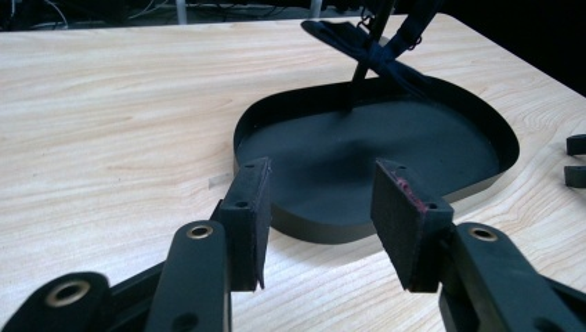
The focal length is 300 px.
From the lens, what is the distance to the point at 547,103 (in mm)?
432

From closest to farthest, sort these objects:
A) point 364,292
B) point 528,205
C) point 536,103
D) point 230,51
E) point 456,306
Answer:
point 456,306
point 364,292
point 528,205
point 230,51
point 536,103

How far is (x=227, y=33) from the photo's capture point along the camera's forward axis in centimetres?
41.3

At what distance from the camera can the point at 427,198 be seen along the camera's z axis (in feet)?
0.252

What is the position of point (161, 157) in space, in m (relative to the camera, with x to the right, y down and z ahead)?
(-0.112, -0.008, 0.254)

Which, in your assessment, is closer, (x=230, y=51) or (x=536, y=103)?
(x=230, y=51)

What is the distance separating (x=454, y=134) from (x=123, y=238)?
0.340 meters

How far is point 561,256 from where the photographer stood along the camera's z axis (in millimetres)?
254

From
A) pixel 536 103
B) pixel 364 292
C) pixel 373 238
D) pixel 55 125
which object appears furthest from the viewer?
pixel 536 103

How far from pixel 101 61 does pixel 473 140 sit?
16.73 inches

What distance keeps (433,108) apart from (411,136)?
0.074 m

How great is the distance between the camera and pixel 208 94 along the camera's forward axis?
320mm

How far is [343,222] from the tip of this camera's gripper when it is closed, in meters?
0.136

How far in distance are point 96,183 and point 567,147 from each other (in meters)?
0.492

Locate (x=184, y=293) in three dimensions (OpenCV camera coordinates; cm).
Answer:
(-1.9, 2.2, 5.2)

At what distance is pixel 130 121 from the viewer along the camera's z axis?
277 mm

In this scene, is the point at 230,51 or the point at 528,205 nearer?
the point at 528,205

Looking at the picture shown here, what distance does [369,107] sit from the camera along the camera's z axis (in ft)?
1.143

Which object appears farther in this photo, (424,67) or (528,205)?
(424,67)

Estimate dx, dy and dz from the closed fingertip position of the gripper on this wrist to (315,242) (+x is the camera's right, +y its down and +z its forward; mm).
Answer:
(7, 49, 110)

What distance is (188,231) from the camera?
0.069 m

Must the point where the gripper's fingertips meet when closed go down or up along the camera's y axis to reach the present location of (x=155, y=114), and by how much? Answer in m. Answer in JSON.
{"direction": "up", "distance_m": 0.058}

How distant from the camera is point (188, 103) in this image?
306 millimetres

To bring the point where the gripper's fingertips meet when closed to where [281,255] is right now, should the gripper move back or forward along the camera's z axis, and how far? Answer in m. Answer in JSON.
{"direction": "forward", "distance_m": 0.101}

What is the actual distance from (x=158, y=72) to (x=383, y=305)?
31.6 centimetres

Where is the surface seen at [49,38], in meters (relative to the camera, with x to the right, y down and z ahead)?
(-0.280, -0.147, 0.341)

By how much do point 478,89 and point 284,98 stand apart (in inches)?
12.13
